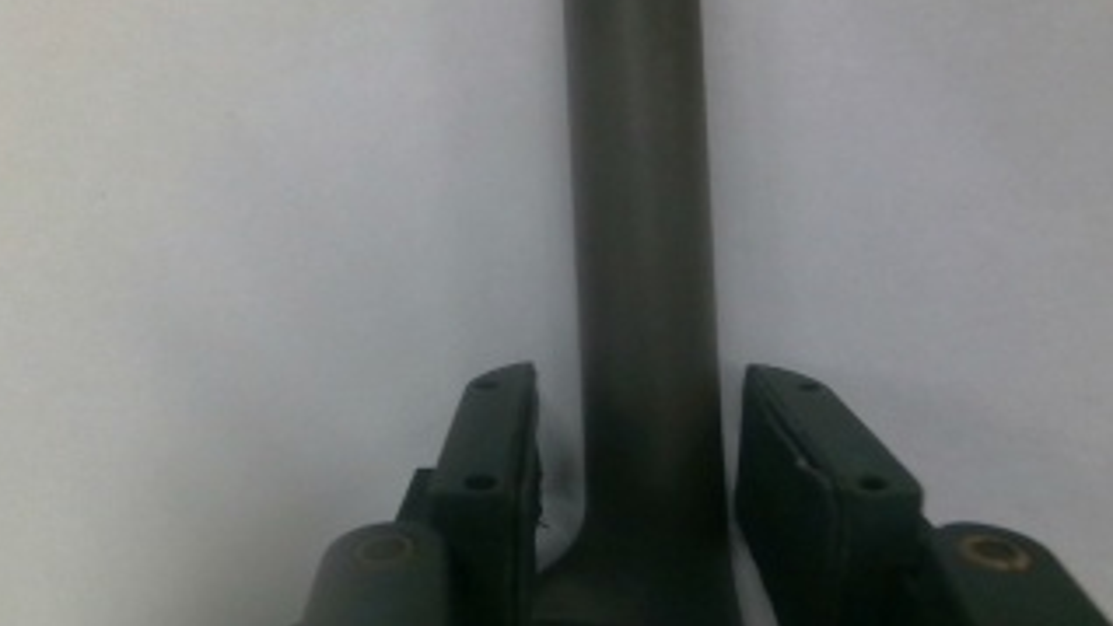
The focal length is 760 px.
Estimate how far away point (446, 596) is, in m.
0.063
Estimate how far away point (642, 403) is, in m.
0.087
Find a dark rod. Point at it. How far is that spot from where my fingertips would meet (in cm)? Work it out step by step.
Where the fingertips would meet: at (632, 420), depth ≈ 11.2 cm
Dark rod: at (631, 29), depth ≈ 8.6 cm
Forward = object depth − fingertip depth = 8.6 − 11.2 = -2.6 cm
Right of the fingertips ≈ -0.2 cm
Down from the fingertips ≈ -4.6 cm
Straight-line distance = √(forward² + right² + down²) = √((-2.6)² + (-0.2)² + (-4.6)²) = 5.3 cm
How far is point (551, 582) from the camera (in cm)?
8.7
